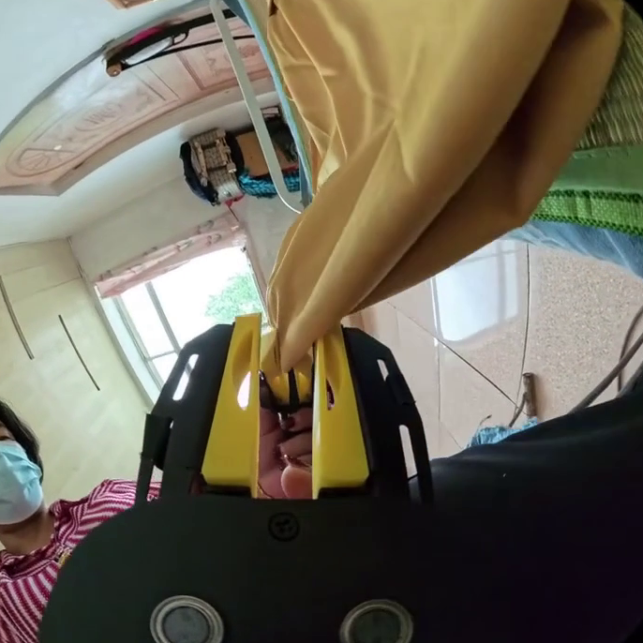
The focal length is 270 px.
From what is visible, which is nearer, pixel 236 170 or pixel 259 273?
pixel 236 170

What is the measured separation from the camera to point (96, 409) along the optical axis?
256.4cm

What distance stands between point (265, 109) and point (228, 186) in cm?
80.4

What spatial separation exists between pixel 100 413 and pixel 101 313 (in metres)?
1.535

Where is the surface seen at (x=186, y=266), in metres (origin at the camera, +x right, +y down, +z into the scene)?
(-1.801, -0.755, 3.229)

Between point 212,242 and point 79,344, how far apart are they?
92.86 inches

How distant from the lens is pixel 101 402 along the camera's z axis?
2711mm

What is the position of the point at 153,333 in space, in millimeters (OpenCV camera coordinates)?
(-2613, 176, 3586)

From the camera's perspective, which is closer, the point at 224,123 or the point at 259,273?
the point at 224,123

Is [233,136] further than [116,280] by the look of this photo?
No

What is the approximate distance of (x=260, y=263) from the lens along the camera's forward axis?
3240mm

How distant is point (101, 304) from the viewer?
10.108 feet

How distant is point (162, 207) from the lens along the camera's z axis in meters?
2.783

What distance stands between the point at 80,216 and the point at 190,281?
1.790 m

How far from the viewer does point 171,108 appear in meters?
1.462

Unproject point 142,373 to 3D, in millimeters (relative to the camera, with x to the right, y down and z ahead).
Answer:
(-2927, 857, 3647)

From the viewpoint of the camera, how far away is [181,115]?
157.2 cm

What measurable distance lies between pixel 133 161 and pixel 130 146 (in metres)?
0.345

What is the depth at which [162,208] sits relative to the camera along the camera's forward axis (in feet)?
9.144

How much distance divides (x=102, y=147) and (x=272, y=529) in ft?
9.004

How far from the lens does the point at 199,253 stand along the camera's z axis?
2.991m
